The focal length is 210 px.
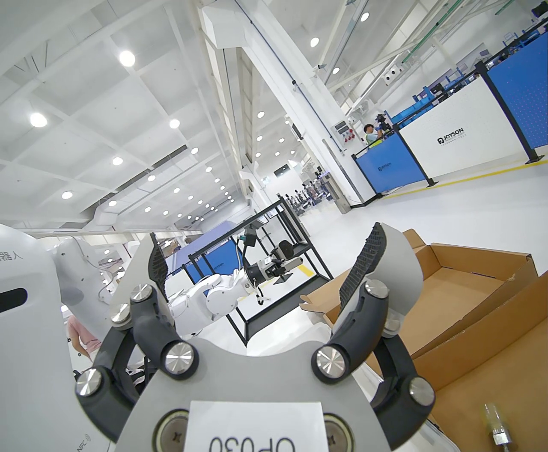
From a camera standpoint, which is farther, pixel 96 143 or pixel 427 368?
pixel 96 143

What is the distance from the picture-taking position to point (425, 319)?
37.9 cm

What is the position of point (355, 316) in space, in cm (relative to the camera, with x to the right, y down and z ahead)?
(3.4, 3.1, 6.9)

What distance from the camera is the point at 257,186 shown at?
6.000 m

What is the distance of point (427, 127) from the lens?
2.598 m

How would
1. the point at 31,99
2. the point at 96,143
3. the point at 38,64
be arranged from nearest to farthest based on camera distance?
the point at 38,64, the point at 31,99, the point at 96,143

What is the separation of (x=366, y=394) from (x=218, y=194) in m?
6.542

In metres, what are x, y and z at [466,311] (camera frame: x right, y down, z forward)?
(0.380, 0.156, 0.337)

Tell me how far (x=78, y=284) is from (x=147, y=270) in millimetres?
480

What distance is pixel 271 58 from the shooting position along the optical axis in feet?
10.946

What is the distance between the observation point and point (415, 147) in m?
2.923

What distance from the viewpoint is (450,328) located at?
27.0 cm

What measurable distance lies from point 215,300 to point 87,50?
3.555 meters

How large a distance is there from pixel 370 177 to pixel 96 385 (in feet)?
14.744

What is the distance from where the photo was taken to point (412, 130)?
9.213 ft

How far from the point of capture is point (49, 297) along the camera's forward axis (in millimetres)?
318

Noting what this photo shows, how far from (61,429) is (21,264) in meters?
0.234

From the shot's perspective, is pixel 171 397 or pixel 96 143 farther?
pixel 96 143

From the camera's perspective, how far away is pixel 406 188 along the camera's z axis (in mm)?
3603

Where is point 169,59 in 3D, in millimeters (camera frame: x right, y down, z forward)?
(-1379, -2668, 3243)

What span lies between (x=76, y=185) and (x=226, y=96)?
3.395 metres

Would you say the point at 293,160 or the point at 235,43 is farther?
the point at 293,160

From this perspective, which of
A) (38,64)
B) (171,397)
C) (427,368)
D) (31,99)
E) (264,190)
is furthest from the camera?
(264,190)
